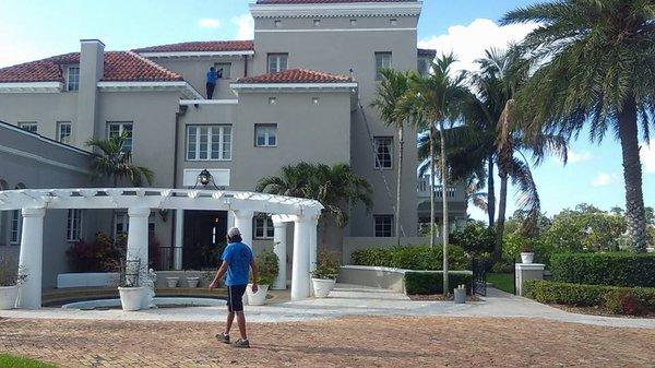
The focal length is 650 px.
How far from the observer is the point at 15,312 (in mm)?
14648

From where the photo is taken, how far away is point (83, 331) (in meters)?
11.9

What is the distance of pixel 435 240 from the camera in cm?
2669

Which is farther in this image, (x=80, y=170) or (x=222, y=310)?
(x=80, y=170)

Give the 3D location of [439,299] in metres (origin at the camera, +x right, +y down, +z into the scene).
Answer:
(3.35, 3.47, 19.53)

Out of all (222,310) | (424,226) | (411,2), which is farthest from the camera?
(424,226)

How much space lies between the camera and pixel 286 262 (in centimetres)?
2469

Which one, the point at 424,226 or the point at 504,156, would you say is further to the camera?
the point at 424,226

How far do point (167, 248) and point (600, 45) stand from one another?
17170mm

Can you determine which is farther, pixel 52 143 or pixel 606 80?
pixel 52 143

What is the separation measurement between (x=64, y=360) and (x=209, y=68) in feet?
80.7

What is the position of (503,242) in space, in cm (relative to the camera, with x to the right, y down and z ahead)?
(1022, 342, 3781)

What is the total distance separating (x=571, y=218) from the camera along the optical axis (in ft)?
175

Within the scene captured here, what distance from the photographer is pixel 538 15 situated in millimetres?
20406

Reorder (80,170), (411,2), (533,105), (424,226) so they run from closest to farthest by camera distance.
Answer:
(533,105)
(80,170)
(411,2)
(424,226)

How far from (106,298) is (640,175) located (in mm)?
16395

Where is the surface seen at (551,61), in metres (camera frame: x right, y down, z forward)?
(6.83, -3.72, 19.86)

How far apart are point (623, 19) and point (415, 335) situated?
12511mm

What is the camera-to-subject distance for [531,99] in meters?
20.2

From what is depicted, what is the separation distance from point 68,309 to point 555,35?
52.1 feet

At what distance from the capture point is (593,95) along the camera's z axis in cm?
1847

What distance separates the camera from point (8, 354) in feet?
30.0

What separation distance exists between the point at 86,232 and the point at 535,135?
56.9 ft
